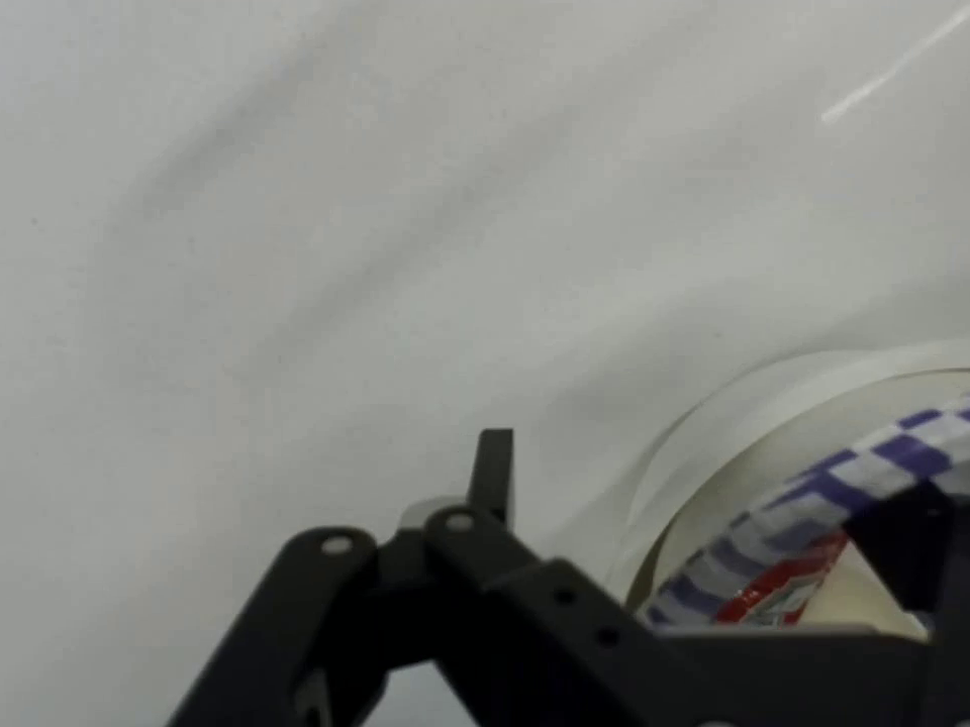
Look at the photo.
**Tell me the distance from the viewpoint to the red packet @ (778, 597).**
17.8 cm

